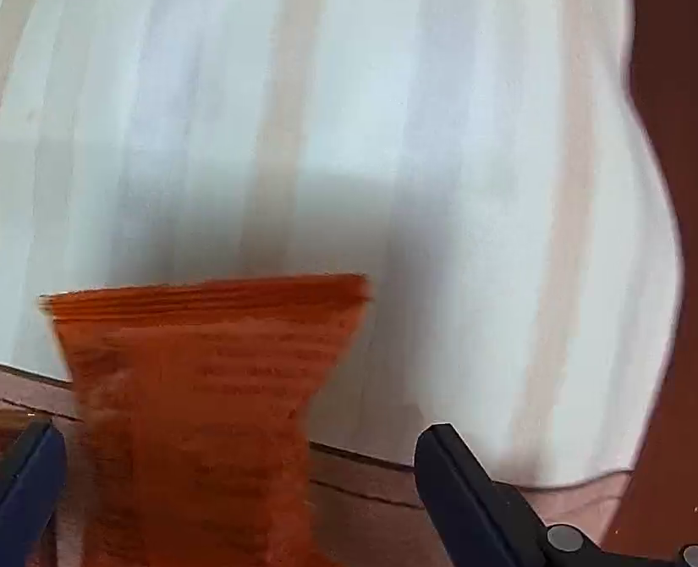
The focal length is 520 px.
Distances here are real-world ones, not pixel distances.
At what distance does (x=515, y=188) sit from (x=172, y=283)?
104 millimetres

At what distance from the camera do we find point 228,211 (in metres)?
0.14

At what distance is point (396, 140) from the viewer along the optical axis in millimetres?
144

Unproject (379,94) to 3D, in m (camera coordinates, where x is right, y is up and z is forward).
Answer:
(0.010, 0.054, 0.143)

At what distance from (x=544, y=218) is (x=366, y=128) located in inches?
2.38

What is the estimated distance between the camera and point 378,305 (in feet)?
0.48

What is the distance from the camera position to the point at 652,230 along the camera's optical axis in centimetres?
16.3

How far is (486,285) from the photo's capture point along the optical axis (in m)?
0.15

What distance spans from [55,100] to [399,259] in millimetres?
111

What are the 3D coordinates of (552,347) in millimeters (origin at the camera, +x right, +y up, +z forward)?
(63, -19, 151)

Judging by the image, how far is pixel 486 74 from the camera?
14.9cm

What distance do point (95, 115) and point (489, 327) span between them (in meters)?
0.13

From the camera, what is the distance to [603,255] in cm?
15.7

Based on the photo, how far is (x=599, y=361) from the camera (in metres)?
0.15

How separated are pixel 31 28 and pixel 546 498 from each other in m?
0.23

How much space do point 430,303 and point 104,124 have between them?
0.11m

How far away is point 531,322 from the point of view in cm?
15.0

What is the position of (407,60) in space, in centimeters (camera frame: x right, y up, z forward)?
(1.9, 6.5, 14.4)
